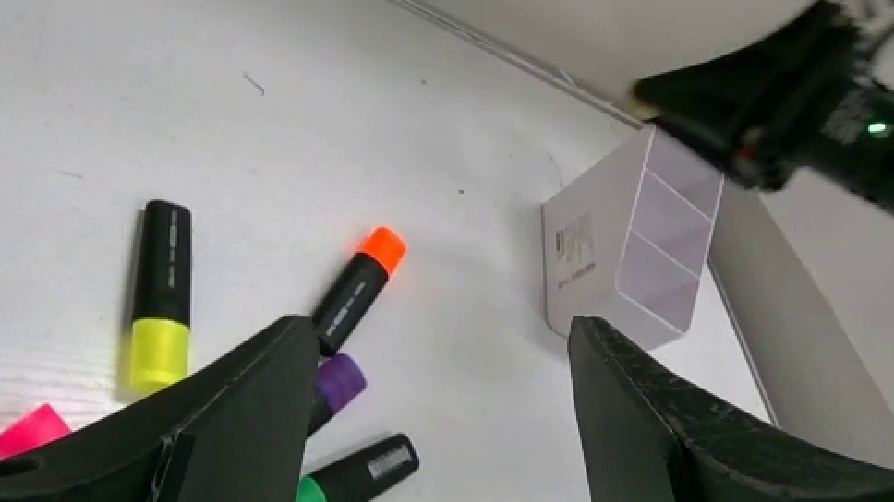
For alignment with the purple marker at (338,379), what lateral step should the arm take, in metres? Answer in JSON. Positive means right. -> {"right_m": -0.065}
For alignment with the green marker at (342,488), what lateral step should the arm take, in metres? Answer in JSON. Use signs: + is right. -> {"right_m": -0.058}
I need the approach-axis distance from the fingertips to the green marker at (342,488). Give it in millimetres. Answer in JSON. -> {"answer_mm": 56}
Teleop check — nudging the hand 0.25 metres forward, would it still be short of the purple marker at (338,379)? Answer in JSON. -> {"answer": false}
